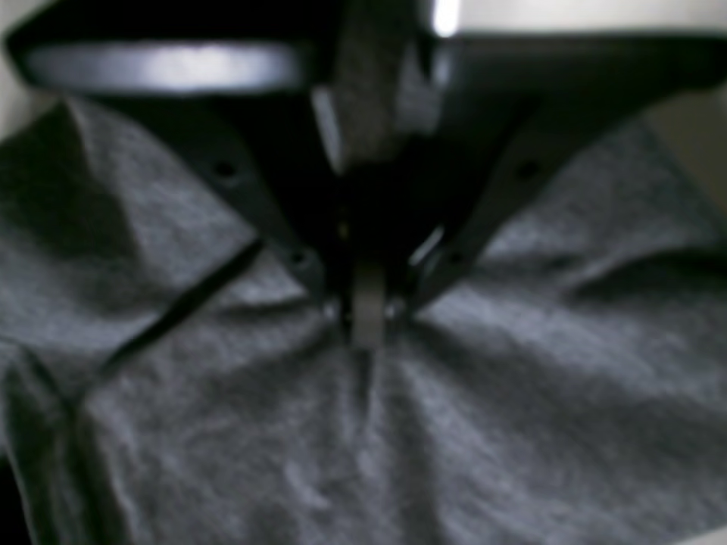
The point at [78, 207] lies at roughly 14.1 centimetres from the camera.
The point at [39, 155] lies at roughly 14.0 centimetres from the camera.
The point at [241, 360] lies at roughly 14.4 centimetres from the camera.
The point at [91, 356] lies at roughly 15.3 centimetres from the camera.
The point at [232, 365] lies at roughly 14.4 centimetres from the camera.
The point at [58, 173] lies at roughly 14.0 centimetres from the camera.
